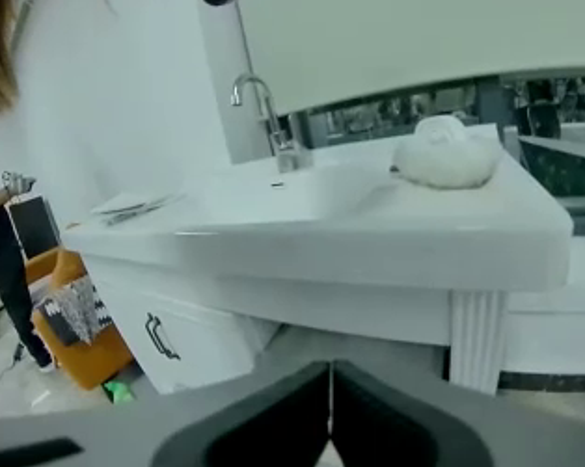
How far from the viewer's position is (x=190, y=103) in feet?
3.066

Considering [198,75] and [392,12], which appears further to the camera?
[198,75]

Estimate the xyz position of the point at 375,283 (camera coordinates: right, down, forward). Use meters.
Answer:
(0.066, 0.041, 0.219)

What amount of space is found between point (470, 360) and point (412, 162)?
28.0 centimetres

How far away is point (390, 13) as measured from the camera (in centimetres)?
64.9

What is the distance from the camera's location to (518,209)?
0.563ft

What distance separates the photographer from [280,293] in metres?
0.344

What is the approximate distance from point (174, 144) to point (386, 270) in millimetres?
1074

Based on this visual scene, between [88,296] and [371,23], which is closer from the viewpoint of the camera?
[371,23]

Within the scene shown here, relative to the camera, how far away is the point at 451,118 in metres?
0.342

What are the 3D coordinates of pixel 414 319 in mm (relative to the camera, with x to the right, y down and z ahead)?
(120, 88, 261)

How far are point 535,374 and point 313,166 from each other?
0.935 meters

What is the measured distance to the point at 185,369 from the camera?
0.649m

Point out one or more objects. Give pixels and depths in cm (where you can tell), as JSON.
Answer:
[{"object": "sink counter", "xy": [349, 233], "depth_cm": 21.5}, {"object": "faucet", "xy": [265, 121]}]

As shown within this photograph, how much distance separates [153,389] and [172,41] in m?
1.310

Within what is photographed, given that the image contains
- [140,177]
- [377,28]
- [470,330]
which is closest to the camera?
[470,330]

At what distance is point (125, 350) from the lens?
109.7cm

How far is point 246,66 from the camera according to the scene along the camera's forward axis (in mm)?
961
